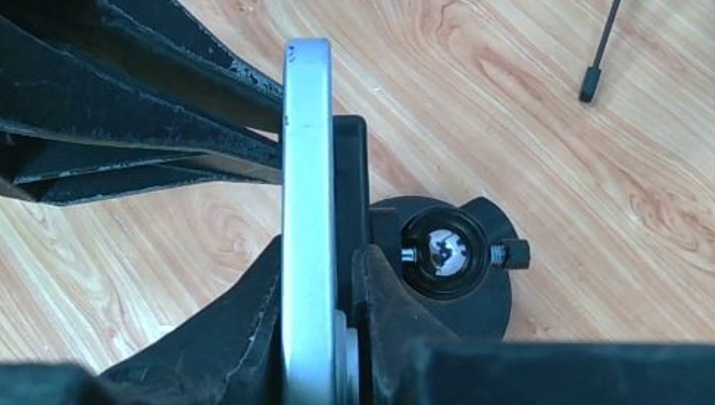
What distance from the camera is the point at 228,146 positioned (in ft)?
0.52

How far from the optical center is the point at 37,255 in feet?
1.30

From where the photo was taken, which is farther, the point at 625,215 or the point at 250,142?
the point at 625,215

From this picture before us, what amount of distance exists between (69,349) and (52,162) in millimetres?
265

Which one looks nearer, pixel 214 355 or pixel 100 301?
pixel 214 355

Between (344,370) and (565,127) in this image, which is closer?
(344,370)

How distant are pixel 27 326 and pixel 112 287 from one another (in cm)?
5.7

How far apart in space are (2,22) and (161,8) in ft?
0.14

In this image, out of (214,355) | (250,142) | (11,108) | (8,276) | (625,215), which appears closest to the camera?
(214,355)

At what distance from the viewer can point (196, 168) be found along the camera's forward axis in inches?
6.83

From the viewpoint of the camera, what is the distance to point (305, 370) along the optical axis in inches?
3.36

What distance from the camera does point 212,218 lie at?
15.47 inches

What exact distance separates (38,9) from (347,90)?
28.2 cm

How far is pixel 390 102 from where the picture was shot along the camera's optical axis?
40.0 centimetres

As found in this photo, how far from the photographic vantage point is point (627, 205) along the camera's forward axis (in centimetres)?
37.3

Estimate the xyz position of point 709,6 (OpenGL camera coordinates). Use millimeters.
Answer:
(226, 126, -397)

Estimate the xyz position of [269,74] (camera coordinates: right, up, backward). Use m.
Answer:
(-0.057, 0.084, -0.412)

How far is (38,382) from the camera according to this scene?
0.03 m

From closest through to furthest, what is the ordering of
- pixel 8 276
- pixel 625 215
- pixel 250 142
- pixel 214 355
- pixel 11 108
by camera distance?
pixel 214 355 → pixel 11 108 → pixel 250 142 → pixel 625 215 → pixel 8 276

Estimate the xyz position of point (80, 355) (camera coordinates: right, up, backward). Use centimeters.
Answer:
(-16.6, -9.1, -38.0)

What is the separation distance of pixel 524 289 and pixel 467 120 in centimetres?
10.8

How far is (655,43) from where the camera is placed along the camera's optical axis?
394 millimetres

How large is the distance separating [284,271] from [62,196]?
11.0 centimetres
